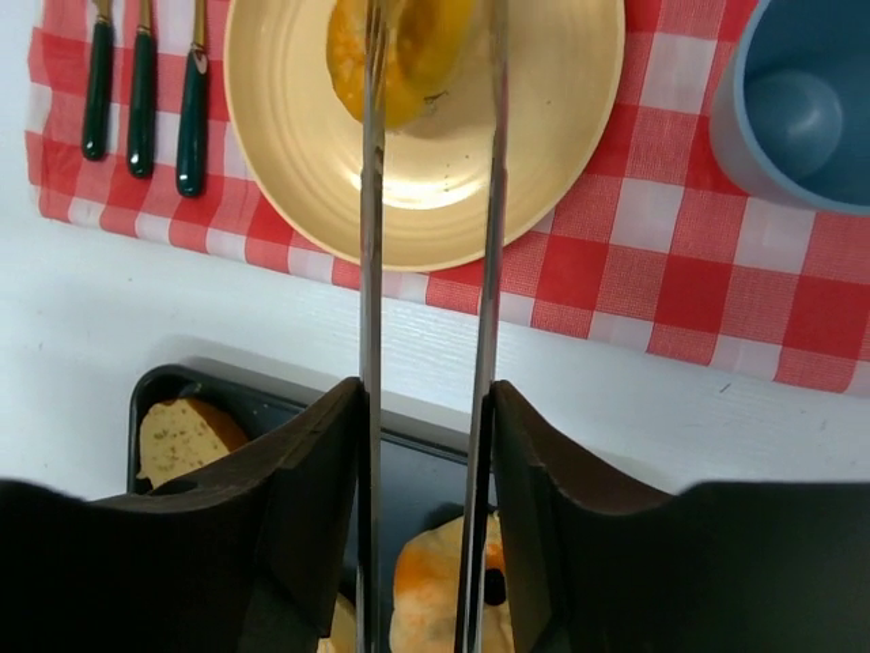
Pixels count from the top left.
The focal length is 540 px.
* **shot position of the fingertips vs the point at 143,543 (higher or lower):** higher
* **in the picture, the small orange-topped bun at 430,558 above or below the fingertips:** below
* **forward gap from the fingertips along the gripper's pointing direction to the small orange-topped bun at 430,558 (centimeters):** 0.8
